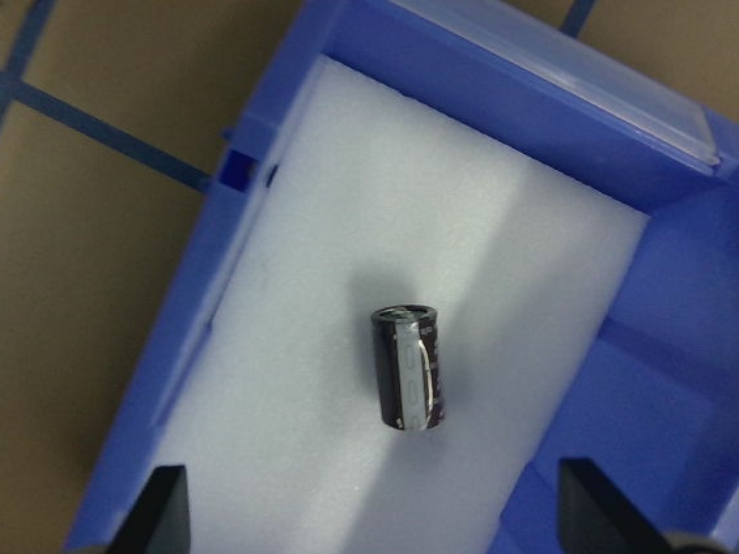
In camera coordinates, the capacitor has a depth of 27.5 cm.
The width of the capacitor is 2.9 cm.
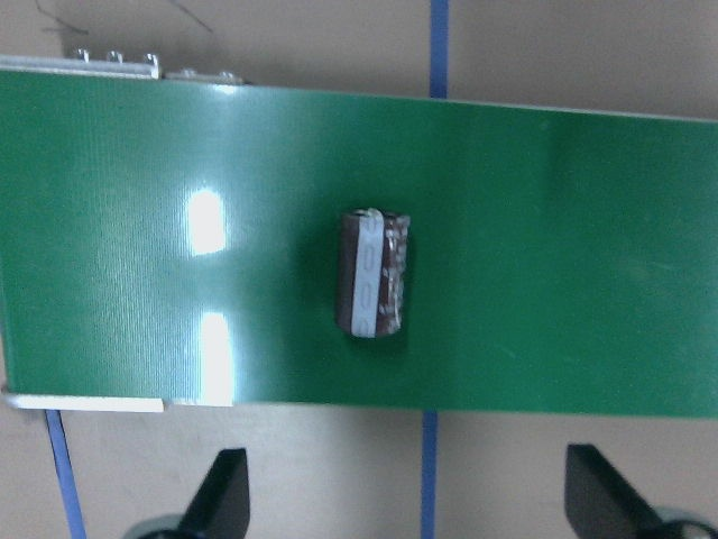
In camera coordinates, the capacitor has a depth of 22.8 cm.
